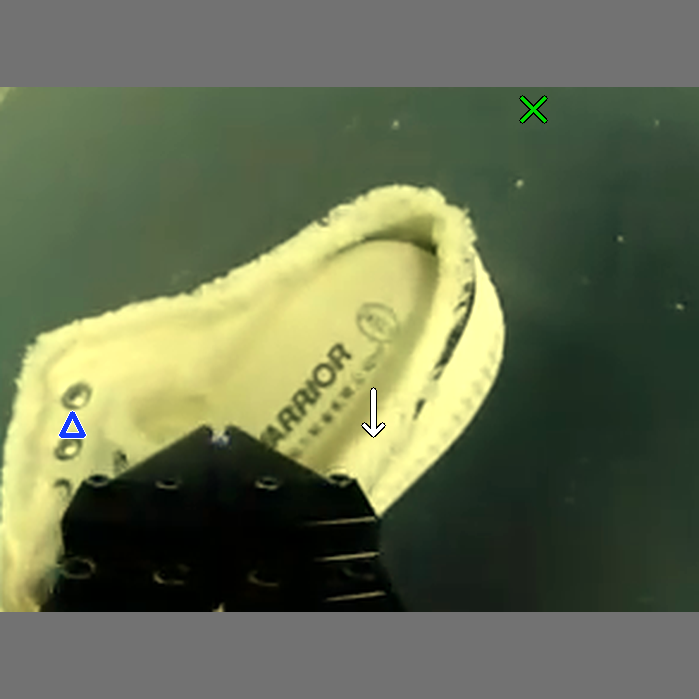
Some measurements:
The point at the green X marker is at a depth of 8.2 inches.
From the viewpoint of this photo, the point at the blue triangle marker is 4.9 inches away.
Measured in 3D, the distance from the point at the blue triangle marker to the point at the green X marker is 8.9 inches.
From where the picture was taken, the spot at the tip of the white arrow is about 5.1 inches away.
